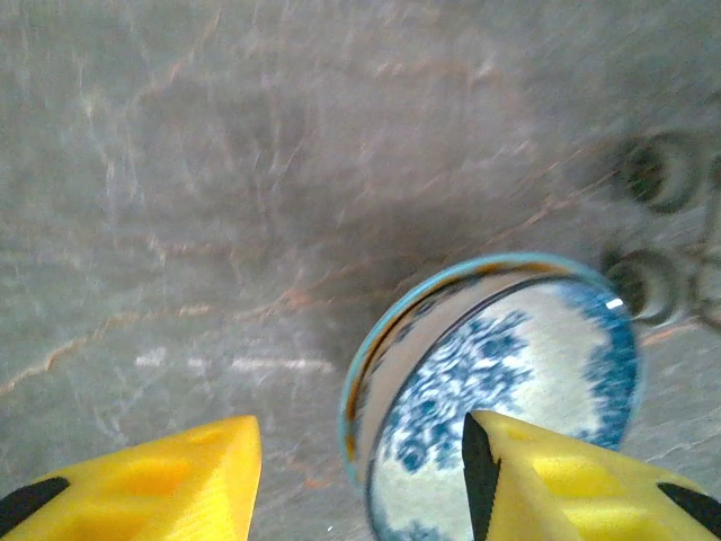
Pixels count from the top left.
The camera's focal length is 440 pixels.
**Question:** In this image, is pixel x=56, y=33 over 8 centimeters away from the camera? Return a boolean.
**Answer:** True

**Question:** In this image, is pixel x=702, y=487 over 20 centimeters away from the camera? Return a boolean.
**Answer:** True

**Question:** In this image, is pixel x=642, y=426 over 40 centimeters away from the camera? Return a boolean.
**Answer:** False

**Question:** In this image, is pixel x=108, y=384 over 10 centimeters away from the camera? Return a boolean.
**Answer:** True

**Question:** In this image, is pixel x=61, y=453 over 9 centimeters away from the camera? Return a boolean.
**Answer:** True

**Question:** In this image, is pixel x=592, y=167 over 30 centimeters away from the camera? Return a boolean.
**Answer:** False

**Question:** What's the range from the camera to pixel x=296, y=168?
**Answer:** 17.9 centimeters.

